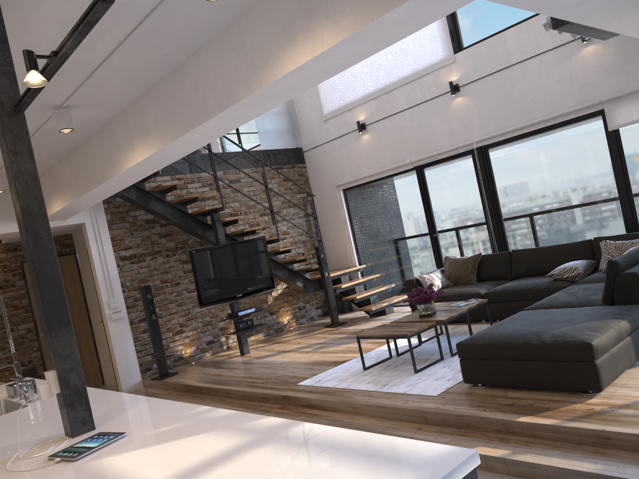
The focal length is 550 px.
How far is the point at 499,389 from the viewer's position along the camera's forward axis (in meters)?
3.91

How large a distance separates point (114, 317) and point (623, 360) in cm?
580

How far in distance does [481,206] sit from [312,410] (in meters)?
4.03

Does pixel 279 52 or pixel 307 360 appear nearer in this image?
pixel 279 52

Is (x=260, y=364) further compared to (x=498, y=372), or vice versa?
(x=260, y=364)

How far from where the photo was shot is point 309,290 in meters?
8.77

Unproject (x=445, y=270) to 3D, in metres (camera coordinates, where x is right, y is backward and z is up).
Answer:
(1.63, -7.19, -0.29)

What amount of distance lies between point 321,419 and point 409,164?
4.66 metres

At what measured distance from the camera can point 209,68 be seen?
138 inches

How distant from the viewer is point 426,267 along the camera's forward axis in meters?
8.26

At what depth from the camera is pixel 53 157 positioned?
5495 mm

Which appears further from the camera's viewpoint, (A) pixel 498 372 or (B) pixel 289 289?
(B) pixel 289 289

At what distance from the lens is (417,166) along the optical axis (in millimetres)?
8039

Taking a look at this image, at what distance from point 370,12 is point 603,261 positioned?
4.28 metres

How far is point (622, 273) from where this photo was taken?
4.13 metres

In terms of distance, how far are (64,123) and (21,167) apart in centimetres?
186

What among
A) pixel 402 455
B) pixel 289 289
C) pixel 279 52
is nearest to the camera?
pixel 402 455

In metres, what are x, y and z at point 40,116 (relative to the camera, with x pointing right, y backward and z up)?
(-2.11, -4.18, 1.00)

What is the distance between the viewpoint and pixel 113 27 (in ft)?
9.84

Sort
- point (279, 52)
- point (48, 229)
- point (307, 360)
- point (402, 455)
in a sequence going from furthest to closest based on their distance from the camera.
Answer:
point (307, 360), point (279, 52), point (48, 229), point (402, 455)

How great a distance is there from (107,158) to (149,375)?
11.6ft

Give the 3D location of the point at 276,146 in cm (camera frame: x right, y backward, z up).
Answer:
(-71, -923, 169)

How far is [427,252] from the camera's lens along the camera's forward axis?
8.20 meters
